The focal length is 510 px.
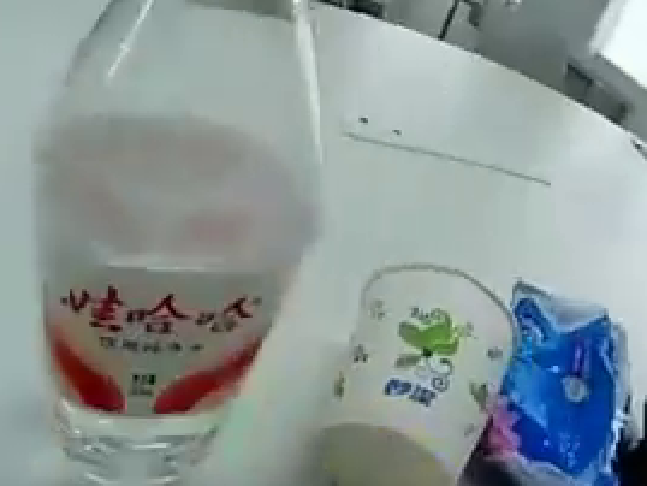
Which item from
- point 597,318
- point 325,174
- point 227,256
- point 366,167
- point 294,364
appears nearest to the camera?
point 227,256

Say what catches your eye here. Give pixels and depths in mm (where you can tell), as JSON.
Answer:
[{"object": "blue packet", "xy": [566, 427], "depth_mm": 212}, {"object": "water bottle", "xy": [174, 198]}, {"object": "paper cup", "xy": [414, 386], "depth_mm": 157}]

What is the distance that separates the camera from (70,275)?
0.250 feet

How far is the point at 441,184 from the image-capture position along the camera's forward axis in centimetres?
42.8

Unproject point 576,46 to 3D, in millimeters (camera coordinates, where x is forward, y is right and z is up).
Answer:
(2658, 1584, 1201)

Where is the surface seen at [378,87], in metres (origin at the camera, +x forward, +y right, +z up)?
(0.582, 0.071, 0.182)

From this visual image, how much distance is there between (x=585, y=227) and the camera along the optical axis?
1.685ft

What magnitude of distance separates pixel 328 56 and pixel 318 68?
0.070 m

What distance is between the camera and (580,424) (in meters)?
0.214

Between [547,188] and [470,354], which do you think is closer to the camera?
[470,354]

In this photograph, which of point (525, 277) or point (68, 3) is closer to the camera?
point (525, 277)

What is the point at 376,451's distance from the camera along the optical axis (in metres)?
0.153

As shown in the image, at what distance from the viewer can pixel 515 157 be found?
58.6 cm

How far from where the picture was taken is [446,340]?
17.3 centimetres

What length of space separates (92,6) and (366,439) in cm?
59.2

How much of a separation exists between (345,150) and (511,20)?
70.50 inches

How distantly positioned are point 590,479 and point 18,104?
1.330 ft

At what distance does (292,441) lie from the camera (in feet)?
0.616
